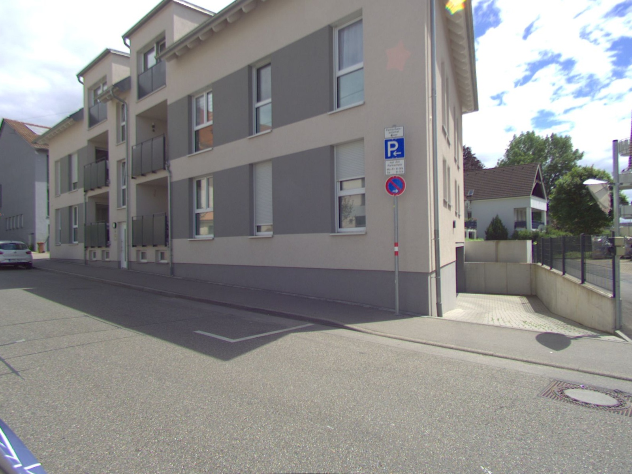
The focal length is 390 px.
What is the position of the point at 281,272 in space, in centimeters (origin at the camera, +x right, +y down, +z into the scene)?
(-95, 95, 1083)

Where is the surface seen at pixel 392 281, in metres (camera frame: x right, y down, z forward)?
(1.62, 0.93, 8.42)

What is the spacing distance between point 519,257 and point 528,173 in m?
37.0

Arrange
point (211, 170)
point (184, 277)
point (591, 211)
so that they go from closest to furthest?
point (211, 170) → point (184, 277) → point (591, 211)

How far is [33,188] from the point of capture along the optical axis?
3459cm

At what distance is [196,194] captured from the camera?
14041mm

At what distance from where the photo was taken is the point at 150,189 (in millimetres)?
17274

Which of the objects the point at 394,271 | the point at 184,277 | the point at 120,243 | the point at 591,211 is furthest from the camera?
the point at 591,211

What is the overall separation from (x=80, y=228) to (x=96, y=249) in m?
2.60

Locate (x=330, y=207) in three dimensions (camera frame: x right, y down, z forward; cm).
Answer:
(36, -69, 961)

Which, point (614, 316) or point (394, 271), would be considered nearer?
point (614, 316)

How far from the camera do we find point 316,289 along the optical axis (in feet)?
32.7

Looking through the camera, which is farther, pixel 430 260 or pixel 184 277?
pixel 184 277

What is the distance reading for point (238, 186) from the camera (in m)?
12.0

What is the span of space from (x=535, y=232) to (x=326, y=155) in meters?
43.9

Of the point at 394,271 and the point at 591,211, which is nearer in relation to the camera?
the point at 394,271

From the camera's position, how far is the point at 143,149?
53.9 feet

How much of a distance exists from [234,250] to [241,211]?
1.18 meters

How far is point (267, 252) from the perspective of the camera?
36.5ft

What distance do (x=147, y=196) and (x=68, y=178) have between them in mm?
8957

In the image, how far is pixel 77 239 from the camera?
21.8m

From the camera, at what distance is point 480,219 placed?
169 feet

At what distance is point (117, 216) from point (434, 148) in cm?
1522
